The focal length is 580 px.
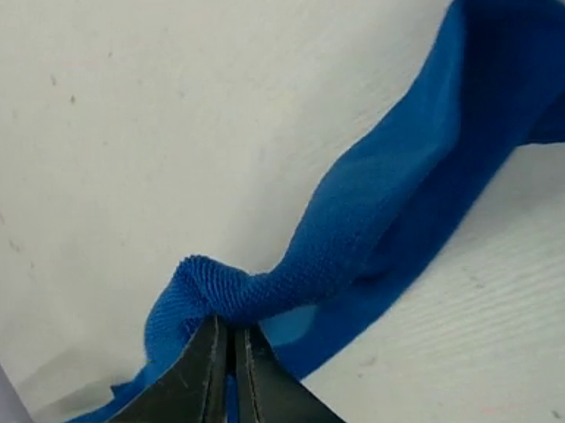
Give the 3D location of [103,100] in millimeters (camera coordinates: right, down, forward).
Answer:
(-135, -83, 432)

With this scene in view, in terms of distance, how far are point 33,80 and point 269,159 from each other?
26.2cm

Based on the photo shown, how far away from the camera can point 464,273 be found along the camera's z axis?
290 millimetres

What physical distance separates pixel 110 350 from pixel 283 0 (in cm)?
41.5

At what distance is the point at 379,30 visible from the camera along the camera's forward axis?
0.901 ft

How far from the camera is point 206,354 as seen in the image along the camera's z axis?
10.4 centimetres

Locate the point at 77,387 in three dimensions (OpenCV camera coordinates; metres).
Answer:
(-0.252, 0.215, 0.678)

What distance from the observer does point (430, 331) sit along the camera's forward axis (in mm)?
314

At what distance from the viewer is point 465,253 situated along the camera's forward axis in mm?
286

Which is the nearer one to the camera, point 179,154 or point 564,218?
point 564,218

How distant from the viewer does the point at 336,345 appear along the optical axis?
1.160 ft

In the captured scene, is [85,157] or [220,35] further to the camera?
[85,157]

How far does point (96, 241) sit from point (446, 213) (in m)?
0.347

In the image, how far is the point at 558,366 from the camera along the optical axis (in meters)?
0.275

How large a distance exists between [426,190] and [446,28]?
2.68 inches

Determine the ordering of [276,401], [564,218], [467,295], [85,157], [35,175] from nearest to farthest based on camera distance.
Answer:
[276,401] < [564,218] < [467,295] < [85,157] < [35,175]

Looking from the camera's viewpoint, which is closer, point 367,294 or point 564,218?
point 564,218

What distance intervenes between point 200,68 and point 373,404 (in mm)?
235

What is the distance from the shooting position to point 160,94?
38.7 cm

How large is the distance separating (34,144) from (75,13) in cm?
16.0

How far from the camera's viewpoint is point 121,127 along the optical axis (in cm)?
43.0

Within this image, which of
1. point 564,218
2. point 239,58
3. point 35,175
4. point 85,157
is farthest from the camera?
point 35,175

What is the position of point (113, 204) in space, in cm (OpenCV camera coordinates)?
(-14.1, -0.6, 47.5)
